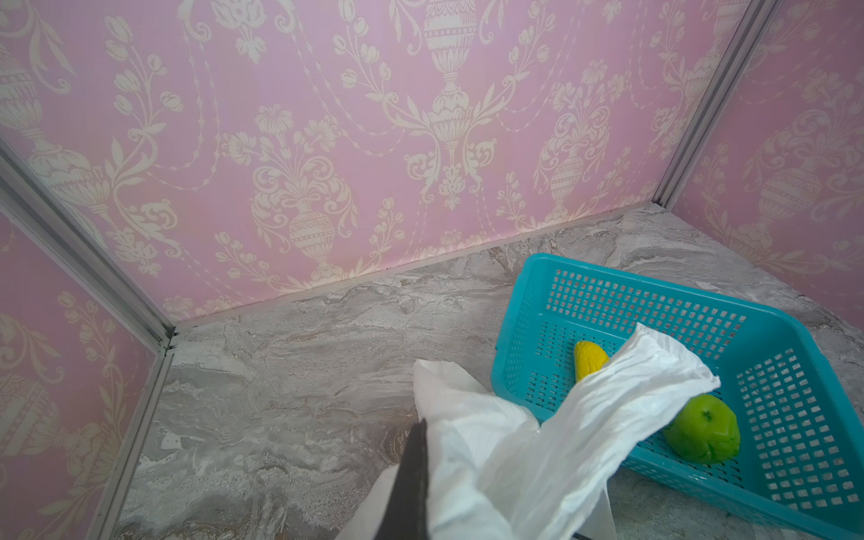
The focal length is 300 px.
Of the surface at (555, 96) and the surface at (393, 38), the surface at (555, 96) is lower.
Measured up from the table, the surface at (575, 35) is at 0.37 m.
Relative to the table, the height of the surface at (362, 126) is 0.28 m.
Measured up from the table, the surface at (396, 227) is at 0.08 m.
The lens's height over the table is 0.45 m.
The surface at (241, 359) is 0.00 m above the table.
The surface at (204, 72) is 0.37 m above the table.
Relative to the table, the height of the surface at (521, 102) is 0.28 m.
